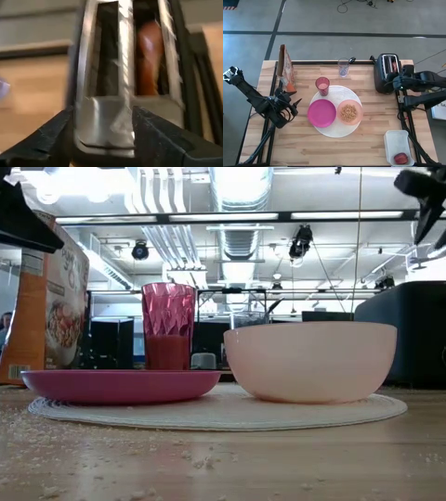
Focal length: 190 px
Operator: From the wrist camera, does the brown bread located at [149, 53] show up left or right of the gripper?
Robot: Right.
Operator: Approach-axis distance from fingertips to the brown bread located at [149, 53], please.
Robot: 99 mm.
